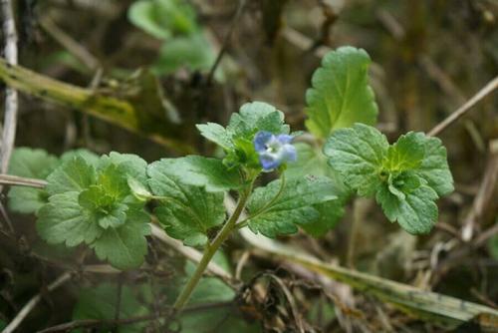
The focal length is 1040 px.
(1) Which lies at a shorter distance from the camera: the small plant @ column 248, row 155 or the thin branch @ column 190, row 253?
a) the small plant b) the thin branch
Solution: a) the small plant
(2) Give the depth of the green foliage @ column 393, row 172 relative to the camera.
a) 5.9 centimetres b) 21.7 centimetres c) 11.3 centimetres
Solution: b) 21.7 centimetres
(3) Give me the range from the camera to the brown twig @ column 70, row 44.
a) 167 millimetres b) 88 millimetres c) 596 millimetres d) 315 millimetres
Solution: d) 315 millimetres
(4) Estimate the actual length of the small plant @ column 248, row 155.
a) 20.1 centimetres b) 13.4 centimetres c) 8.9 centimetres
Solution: c) 8.9 centimetres
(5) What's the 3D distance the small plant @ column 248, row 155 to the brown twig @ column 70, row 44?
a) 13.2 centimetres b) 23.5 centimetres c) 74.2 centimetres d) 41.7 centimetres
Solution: a) 13.2 centimetres
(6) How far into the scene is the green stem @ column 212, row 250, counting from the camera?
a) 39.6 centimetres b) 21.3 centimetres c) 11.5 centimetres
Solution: b) 21.3 centimetres
